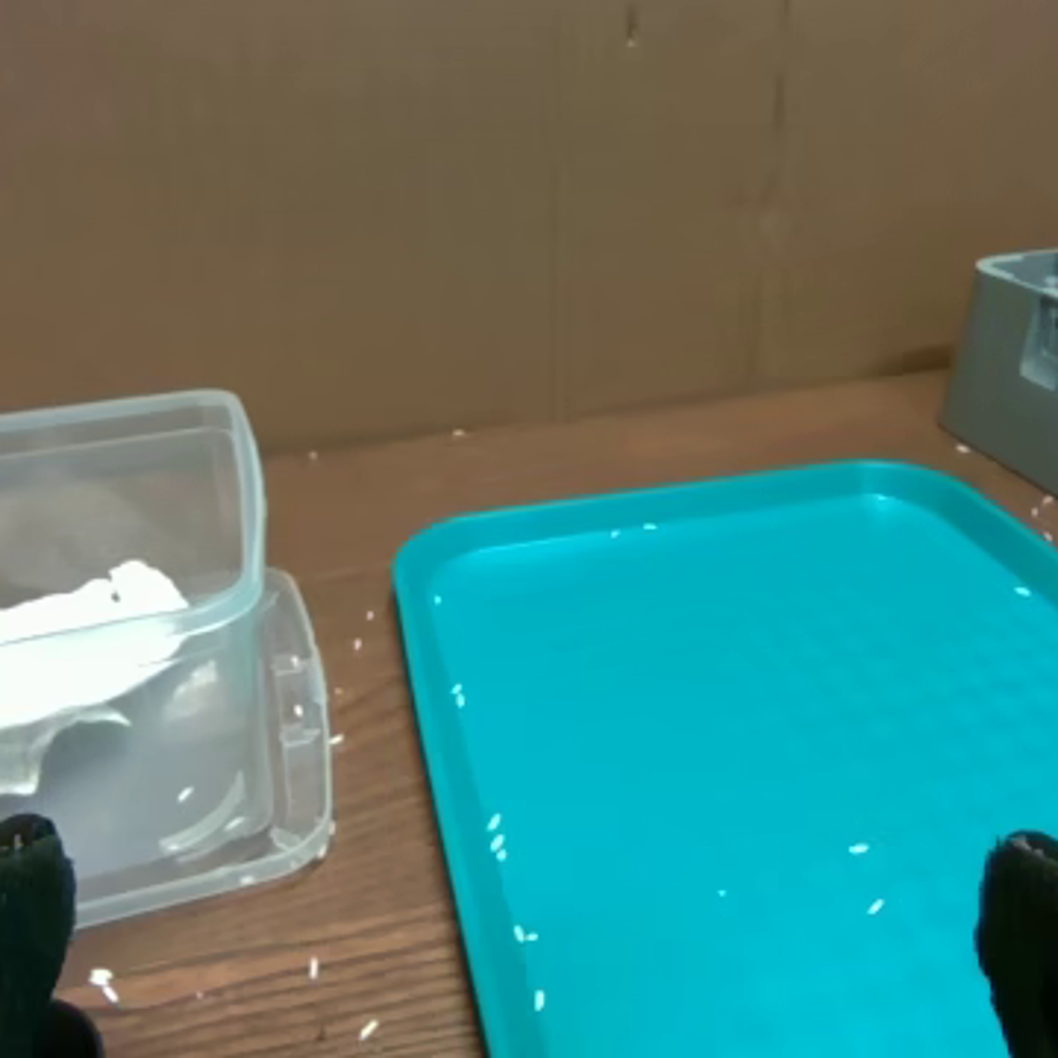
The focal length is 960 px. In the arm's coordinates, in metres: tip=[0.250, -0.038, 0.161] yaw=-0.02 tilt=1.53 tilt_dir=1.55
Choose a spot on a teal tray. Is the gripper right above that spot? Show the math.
Teal tray: at (777, 680)
Where the gripper would land: below the picture
Offset right in the picture ≈ 0.098 m
Offset up in the picture ≈ 0.246 m
Picture right, in the arm's axes = (cos(yaw), sin(yaw)) = (cos(-0.02), sin(-0.02)) = (1.000, -0.020)
Picture up, in the arm's axes = (-sin(yaw), cos(yaw)) = (0.020, 1.000)
Move = offset right * picture right + offset up * picture up = 0.098 * (1.000, -0.020) + 0.246 * (0.020, 1.000) = (0.103, 0.244) m
New position = tip + move = (0.250, -0.038) + (0.103, 0.244) = (0.353, 0.206) m
Length of the move = sqrt(0.103^2 + 0.244^2) = 0.265 m
Lined up (within 0.02 m)? 0.265 >= 0.02, so no
